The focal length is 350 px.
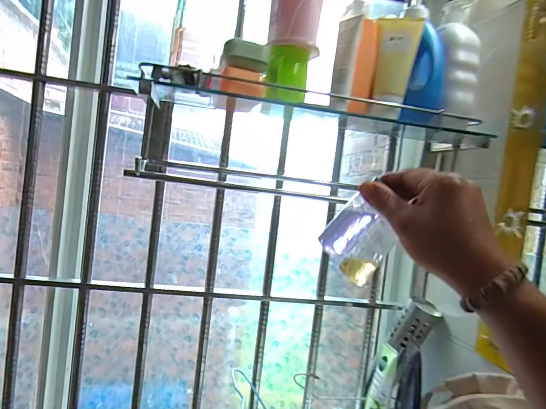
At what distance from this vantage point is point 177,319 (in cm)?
74.5

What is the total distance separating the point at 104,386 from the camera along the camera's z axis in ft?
2.341

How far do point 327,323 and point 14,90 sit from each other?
85.2cm

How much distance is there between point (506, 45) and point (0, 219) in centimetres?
98.1

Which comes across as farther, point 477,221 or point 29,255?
point 29,255

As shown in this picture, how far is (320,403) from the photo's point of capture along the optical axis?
78.9cm

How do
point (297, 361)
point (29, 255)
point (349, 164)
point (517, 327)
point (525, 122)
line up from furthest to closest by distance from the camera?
1. point (349, 164)
2. point (297, 361)
3. point (29, 255)
4. point (525, 122)
5. point (517, 327)

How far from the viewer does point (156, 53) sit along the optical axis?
0.736m

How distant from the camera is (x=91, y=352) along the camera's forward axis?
703 mm

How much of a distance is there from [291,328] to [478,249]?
0.596 m

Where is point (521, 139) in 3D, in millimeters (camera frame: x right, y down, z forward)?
(383, -100, 569)

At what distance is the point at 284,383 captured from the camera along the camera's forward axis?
31.20 inches

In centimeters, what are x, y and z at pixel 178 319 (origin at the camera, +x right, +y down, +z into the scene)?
(-20.4, 24.8, 74.5)

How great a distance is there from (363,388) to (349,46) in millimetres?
644

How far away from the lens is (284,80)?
0.595 meters

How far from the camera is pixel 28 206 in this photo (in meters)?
0.581

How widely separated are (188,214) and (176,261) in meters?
0.105

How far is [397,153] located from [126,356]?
0.750 meters

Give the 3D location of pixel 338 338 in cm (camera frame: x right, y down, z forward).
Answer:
(15.0, 31.1, 82.4)

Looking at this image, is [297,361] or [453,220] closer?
[453,220]

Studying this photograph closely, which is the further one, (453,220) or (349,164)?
(349,164)

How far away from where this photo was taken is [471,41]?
619 millimetres

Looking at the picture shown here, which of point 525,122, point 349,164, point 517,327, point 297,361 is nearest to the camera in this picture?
point 517,327
